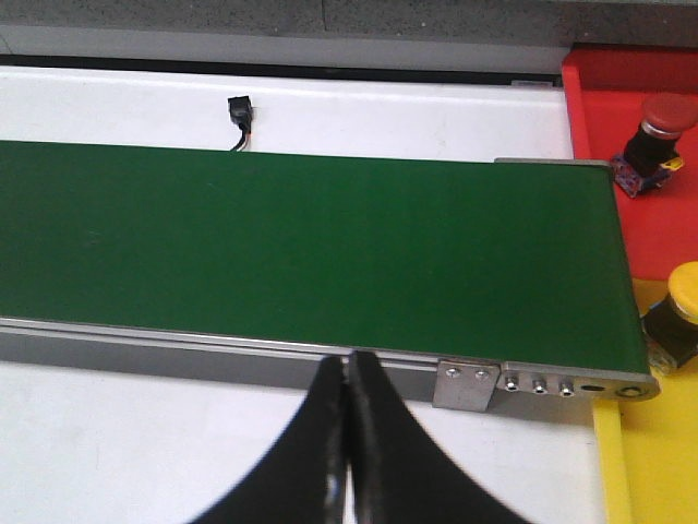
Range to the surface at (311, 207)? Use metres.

0.362 metres.

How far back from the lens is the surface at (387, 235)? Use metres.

0.344 metres.

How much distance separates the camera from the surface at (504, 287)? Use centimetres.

31.7 centimetres.

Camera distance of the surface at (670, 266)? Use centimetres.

39.1 centimetres.

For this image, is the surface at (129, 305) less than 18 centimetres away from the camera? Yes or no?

No.

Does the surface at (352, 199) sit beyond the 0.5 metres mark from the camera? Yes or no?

No.

